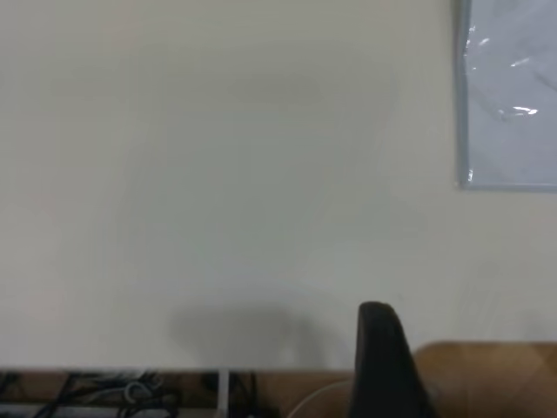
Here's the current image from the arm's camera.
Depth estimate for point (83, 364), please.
It's about 0.442 m away.

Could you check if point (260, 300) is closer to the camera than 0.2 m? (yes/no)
no

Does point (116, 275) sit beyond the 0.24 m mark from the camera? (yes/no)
yes

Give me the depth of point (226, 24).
It's 0.497 m away.

